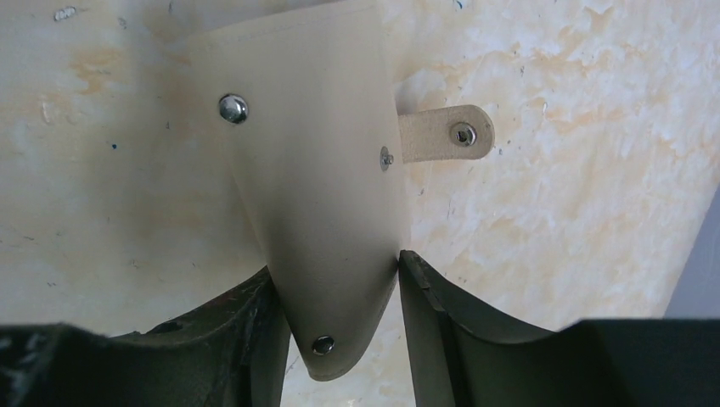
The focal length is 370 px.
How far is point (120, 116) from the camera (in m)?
0.111
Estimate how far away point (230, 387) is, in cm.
6.8
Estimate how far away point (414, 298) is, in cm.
11.3
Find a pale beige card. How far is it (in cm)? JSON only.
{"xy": [314, 170], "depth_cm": 9.8}
